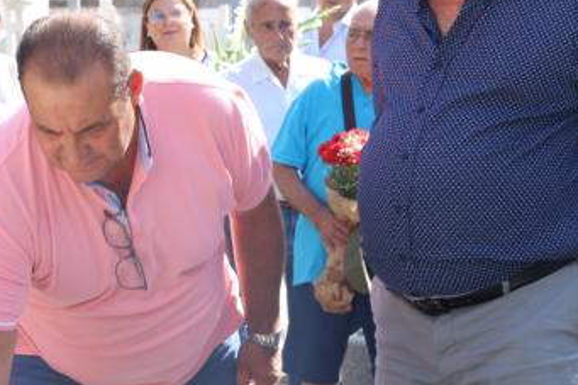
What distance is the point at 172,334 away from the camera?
14.2 feet

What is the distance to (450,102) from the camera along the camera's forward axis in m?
4.08

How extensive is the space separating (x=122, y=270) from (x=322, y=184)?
3.00m

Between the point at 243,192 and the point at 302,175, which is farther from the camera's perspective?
the point at 302,175

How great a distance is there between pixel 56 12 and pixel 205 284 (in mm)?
826

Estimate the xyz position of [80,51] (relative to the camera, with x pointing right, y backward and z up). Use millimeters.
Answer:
(-410, -3720, 277)

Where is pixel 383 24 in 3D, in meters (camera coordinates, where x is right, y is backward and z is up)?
(0.22, -4.37, 0.39)

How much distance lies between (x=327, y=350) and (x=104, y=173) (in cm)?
344

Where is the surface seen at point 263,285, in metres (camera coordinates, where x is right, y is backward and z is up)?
(-0.06, -4.54, -0.22)

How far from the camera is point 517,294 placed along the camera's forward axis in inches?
160

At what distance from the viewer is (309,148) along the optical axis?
727 centimetres

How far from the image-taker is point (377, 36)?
14.4ft

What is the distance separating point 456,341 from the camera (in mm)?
4106

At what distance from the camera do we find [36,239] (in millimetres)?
4111

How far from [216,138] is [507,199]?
2.27 ft

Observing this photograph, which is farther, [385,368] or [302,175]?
[302,175]

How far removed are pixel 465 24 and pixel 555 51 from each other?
0.70ft

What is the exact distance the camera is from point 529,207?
402 centimetres

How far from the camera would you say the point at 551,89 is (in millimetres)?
4032

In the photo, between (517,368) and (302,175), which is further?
(302,175)

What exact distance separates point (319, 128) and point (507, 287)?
322 centimetres
